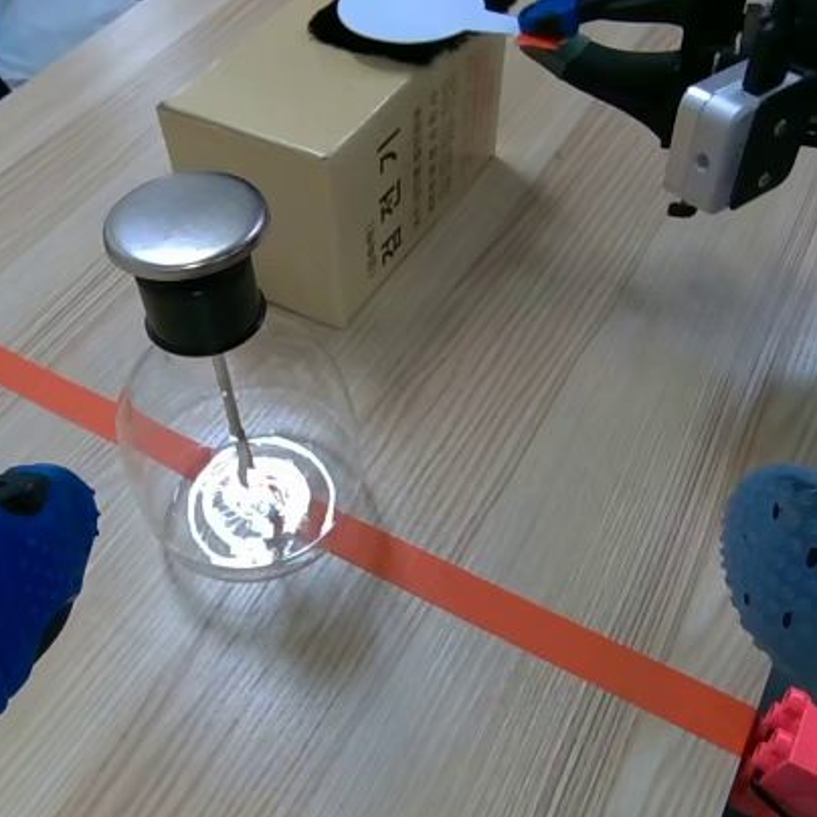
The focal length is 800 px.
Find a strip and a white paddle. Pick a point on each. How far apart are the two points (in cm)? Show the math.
Strip: at (646, 682), depth ≈ 29.7 cm
White paddle: at (403, 7), depth ≈ 37.5 cm
Difference across the image ≈ 31.1 cm
Depth difference = 37.5 - 29.7 = 7.8 cm
Straight-line distance = √(difference across the image² + depth difference²) = √(31.1² + 7.8²) = 32.1 cm
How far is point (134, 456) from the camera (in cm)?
29.4
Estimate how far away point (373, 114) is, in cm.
35.1
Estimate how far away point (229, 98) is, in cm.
36.3
